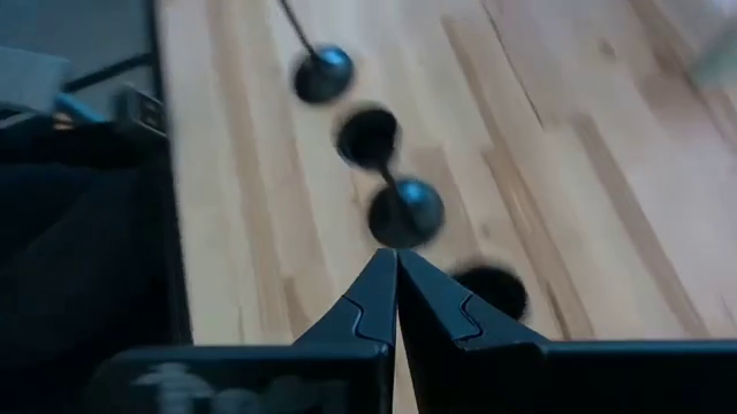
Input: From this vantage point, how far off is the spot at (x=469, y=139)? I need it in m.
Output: 0.346
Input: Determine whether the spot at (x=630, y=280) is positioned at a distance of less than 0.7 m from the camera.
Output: yes
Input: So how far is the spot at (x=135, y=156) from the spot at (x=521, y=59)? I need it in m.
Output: 0.456
